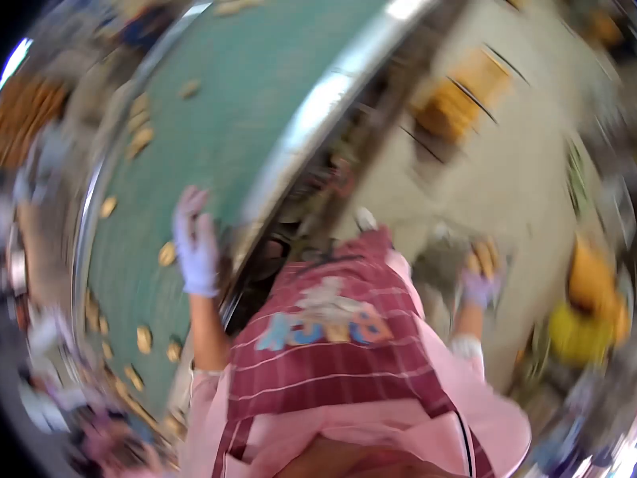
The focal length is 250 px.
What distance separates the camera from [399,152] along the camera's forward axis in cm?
134.4

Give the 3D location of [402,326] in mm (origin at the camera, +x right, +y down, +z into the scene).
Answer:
(87, 92, 237)

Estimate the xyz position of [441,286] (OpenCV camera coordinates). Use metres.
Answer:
(0.506, 0.196, 0.914)

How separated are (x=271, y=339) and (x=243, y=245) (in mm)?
216

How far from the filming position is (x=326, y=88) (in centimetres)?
38.6

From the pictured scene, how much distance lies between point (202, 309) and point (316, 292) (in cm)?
17.8

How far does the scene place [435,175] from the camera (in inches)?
51.80

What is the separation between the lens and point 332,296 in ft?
1.03

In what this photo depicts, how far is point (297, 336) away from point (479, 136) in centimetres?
170.4

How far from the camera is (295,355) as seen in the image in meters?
0.22

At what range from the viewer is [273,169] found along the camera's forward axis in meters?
0.43

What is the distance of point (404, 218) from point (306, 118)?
109.9 centimetres

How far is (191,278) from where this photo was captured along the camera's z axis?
330 millimetres

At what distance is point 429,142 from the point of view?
48.61 inches

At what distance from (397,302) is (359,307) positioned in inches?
1.78

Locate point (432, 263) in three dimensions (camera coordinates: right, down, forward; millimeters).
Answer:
(534, 118, 1068)

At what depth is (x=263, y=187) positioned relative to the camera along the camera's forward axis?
1.442 ft

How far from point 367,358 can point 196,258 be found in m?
0.26
